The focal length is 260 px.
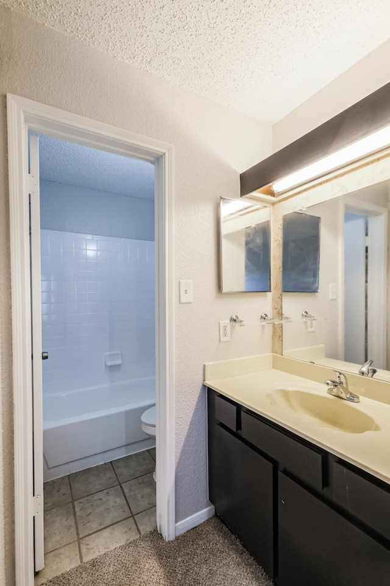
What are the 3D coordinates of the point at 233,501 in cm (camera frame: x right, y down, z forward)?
(20, 106, 131)

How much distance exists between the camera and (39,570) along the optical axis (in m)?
1.23

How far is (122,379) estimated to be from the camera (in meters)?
2.88

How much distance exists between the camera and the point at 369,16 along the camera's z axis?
107 centimetres

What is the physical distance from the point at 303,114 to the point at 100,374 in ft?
9.33

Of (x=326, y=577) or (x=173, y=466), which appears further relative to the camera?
(x=173, y=466)

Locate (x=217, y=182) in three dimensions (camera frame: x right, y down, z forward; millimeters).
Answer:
(133, -660, 1546)

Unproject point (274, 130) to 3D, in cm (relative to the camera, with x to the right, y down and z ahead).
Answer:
(54, -111, 176)

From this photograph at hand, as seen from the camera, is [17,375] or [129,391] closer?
[17,375]

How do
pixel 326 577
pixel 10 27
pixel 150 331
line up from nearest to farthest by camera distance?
pixel 326 577
pixel 10 27
pixel 150 331

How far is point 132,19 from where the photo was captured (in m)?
1.07

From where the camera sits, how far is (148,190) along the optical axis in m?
2.77

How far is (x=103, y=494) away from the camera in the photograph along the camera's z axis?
5.72 ft

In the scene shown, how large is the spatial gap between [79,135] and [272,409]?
151 centimetres

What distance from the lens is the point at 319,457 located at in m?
0.87

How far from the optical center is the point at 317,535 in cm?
88

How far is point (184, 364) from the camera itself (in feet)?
4.71

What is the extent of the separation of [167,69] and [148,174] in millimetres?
1102

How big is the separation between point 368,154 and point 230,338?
1161mm

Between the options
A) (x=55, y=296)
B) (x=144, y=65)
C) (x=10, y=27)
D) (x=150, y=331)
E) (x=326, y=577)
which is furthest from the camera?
(x=150, y=331)

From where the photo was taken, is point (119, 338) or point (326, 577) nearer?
point (326, 577)

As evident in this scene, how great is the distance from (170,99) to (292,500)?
194 centimetres

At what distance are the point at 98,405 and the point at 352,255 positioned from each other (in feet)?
8.74
